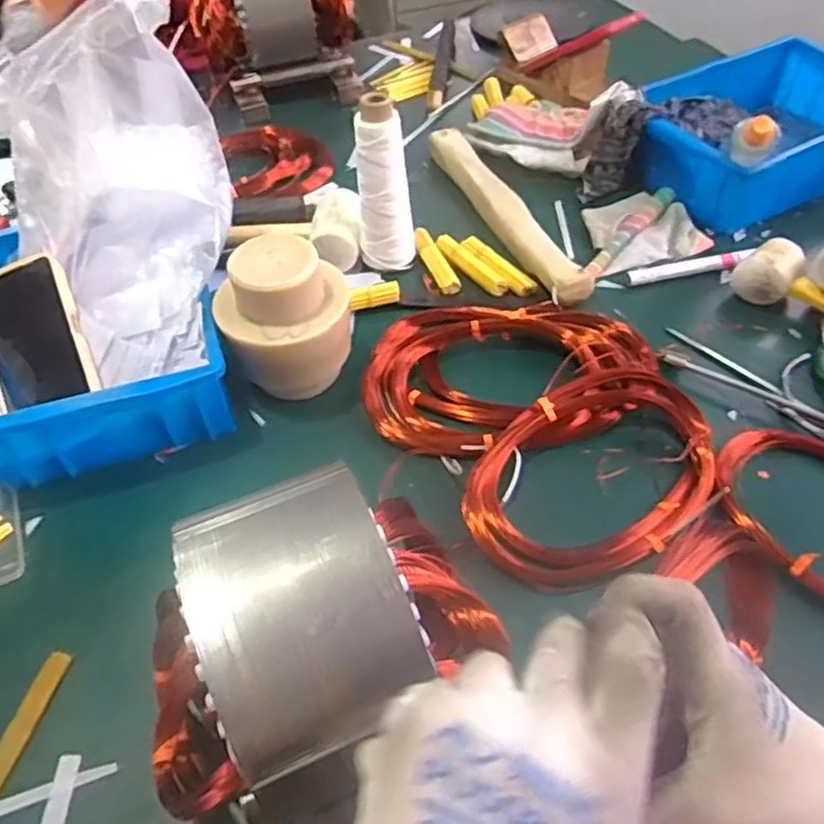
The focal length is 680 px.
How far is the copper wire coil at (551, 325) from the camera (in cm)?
59.8
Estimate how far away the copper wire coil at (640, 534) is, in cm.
53.3
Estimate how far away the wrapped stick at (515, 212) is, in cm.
76.1
